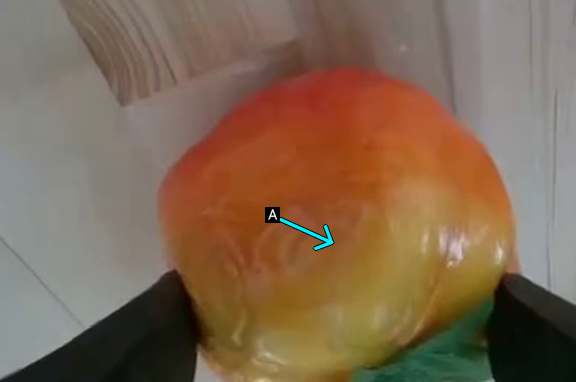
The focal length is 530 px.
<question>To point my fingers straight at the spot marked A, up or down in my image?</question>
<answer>Up.</answer>
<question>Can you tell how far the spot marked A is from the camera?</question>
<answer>3.4 inches.</answer>
